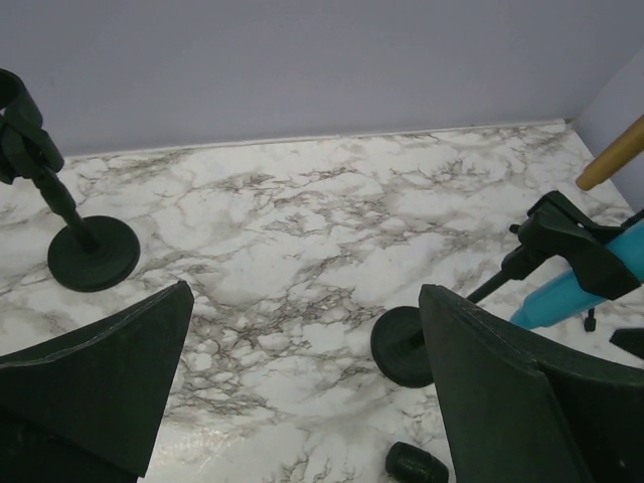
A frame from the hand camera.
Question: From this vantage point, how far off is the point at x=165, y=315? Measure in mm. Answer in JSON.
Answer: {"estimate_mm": 125}

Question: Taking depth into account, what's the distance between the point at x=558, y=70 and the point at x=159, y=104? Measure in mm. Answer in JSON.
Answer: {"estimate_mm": 708}

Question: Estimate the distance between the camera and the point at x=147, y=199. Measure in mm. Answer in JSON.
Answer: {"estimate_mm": 578}

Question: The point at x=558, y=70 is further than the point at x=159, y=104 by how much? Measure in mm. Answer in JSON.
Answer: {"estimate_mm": 162}

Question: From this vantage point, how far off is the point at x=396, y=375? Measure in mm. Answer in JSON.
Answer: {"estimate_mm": 502}

